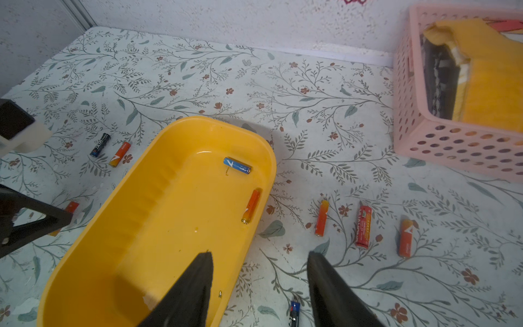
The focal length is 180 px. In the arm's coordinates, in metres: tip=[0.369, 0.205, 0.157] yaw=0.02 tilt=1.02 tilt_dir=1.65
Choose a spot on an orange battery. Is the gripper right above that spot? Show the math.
Orange battery: pixel (324, 208)
Where the gripper would land: (271, 275)
Error right in the picture ≈ 0.071 m
Error up in the picture ≈ 0.072 m
Picture right, in the arm's axes = (cos(yaw), sin(yaw)) = (cos(0.02), sin(0.02)) = (1.000, 0.020)
Picture up, in the arm's axes = (-sin(yaw), cos(yaw)) = (-0.020, 1.000)
Move = error right × picture right + error up × picture up = 0.071 × (1.000, 0.020) + 0.072 × (-0.020, 1.000) = (0.070, 0.073) m
Target = tip + move = (0.369, 0.205) + (0.070, 0.073) = (0.439, 0.278) m
Distance to move = √(0.070² + 0.073²) = 0.101 m
Lined up (within 0.02 m)? 0.101 ≥ 0.02, so no
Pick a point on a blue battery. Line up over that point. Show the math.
Blue battery: pixel (231, 162)
Where the gripper would land: (271, 275)
Error right in the picture ≈ -0.056 m
Error up in the picture ≈ 0.137 m
Picture right, in the arm's axes = (cos(yaw), sin(yaw)) = (cos(0.02), sin(0.02)) = (1.000, 0.020)
Picture up, in the arm's axes = (-sin(yaw), cos(yaw)) = (-0.020, 1.000)
Move = error right × picture right + error up × picture up = -0.056 × (1.000, 0.020) + 0.137 × (-0.020, 1.000) = (-0.059, 0.136) m
Target = tip + move = (0.369, 0.205) + (-0.059, 0.136) = (0.310, 0.341) m
Distance to move = √((-0.059)² + 0.136²) = 0.148 m
Lined up before moving (within 0.02 m)? 0.148 ≥ 0.02, so no
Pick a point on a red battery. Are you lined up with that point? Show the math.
Red battery: pixel (365, 210)
Where the gripper would land: (271, 275)
Error right in the picture ≈ 0.121 m
Error up in the picture ≈ 0.067 m
Picture right, in the arm's axes = (cos(yaw), sin(yaw)) = (cos(0.02), sin(0.02)) = (1.000, 0.020)
Picture up, in the arm's axes = (-sin(yaw), cos(yaw)) = (-0.020, 1.000)
Move = error right × picture right + error up × picture up = 0.121 × (1.000, 0.020) + 0.067 × (-0.020, 1.000) = (0.120, 0.069) m
Target = tip + move = (0.369, 0.205) + (0.120, 0.069) = (0.489, 0.274) m
Distance to move = √(0.120² + 0.069²) = 0.138 m
Lined up (within 0.02 m)? 0.138 ≥ 0.02, so no
